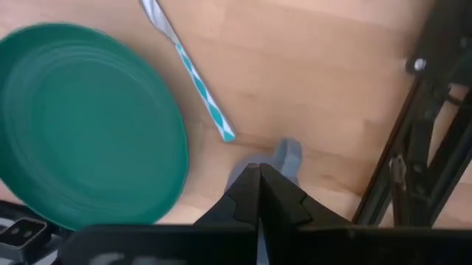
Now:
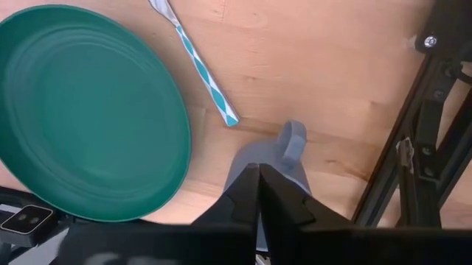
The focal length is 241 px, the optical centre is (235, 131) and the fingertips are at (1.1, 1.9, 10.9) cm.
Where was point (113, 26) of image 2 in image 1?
[115, 45]
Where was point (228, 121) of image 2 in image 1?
[225, 137]
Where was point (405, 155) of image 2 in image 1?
[398, 172]
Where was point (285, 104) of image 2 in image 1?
[280, 121]
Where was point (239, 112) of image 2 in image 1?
[236, 128]
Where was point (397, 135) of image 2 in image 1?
[389, 152]
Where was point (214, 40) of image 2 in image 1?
[213, 58]
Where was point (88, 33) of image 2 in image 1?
[89, 50]
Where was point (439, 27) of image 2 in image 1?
[428, 51]
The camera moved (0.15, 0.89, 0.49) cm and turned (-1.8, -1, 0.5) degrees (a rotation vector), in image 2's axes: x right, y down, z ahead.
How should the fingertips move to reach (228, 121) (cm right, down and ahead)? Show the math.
Match in image 1: (225, 137)
Lens distortion: small
Corrected for the turn = (225, 137) rotated by (1.8, 1, -0.5) degrees = (229, 129)
Parallax in y = 129 - 121 = 8 px, too small to triangulate
Depth ≈ 26.5 cm
Right of the camera = (x - centre x) * depth / focal length = (228 - 235) * 26.5 / 241 = -0.8 cm
Down from the camera = (y - centre y) * depth / focal length = (121 - 131) * 26.5 / 241 = -1.1 cm
Offset = (right, down, depth) - fingertips = (-0.8, -1.1, 26.5) - (1.1, 1.9, 10.9) = (-1.9, -3.0, 15.6) cm
Is that point where the fingertips would close? no
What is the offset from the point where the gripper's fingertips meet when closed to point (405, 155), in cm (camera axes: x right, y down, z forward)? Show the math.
Match in image 1: (398, 172)
Lens distortion: small
Corrected for the turn = (398, 172) rotated by (1.8, 1, -0.5) degrees = (404, 163)
Parallax in y = 163 - 155 = 8 px, too small to triangulate
Depth ≈ 22.6 cm
Right of the camera ≈ 16.2 cm
Down from the camera ≈ 2.3 cm
Offset = (right, down, depth) - fingertips = (16.2, 2.3, 22.6) - (1.1, 1.9, 10.9) = (15.1, 0.4, 11.7) cm
Is that point where the fingertips would close? no
